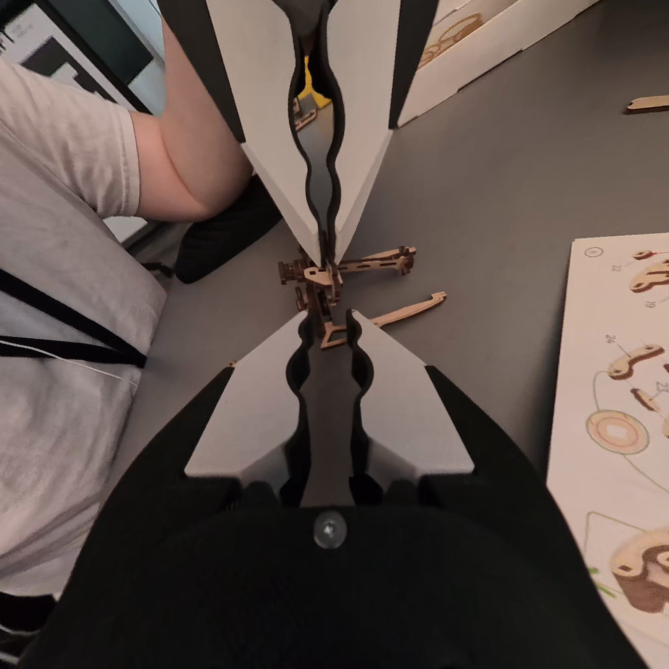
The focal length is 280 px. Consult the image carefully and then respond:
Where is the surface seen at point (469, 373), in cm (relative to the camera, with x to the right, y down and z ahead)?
(6.7, 1.9, 13.9)

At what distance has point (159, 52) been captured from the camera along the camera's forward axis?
186.5cm

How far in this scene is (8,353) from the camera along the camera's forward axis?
20.7 centimetres

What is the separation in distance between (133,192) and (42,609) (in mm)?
561

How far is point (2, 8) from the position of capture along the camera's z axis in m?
0.531

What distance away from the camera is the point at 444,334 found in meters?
0.155

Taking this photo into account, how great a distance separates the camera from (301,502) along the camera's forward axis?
15.1cm

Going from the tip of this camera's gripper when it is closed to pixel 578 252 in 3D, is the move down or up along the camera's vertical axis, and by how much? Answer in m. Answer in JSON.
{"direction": "up", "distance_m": 0.028}

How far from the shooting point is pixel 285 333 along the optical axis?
0.112 meters

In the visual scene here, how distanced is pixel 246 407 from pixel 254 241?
281 mm

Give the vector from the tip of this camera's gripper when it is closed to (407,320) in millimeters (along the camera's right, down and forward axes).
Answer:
(46, 4, 19)

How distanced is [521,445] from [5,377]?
327 millimetres

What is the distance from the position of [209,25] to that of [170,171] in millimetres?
284

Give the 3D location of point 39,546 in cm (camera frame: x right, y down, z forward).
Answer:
(-23.3, 16.8, 22.2)

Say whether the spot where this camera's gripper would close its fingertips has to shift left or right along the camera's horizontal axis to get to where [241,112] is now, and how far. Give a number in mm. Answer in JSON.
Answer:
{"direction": "left", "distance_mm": 33}

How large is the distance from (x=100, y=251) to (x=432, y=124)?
351mm

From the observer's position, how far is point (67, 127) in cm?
25.9

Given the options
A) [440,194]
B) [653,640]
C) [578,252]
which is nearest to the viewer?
[653,640]

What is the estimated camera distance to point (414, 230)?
0.205 meters

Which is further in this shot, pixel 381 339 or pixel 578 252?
pixel 578 252

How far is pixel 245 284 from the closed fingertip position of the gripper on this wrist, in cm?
16.8

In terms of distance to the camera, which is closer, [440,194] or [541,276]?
[541,276]

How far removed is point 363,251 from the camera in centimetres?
22.1

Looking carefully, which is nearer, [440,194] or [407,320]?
[407,320]

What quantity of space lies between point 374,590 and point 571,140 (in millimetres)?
249

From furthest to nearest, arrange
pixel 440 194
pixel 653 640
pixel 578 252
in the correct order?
pixel 440 194 → pixel 578 252 → pixel 653 640

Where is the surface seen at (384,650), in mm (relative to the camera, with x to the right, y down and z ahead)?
(7, 43, 38)
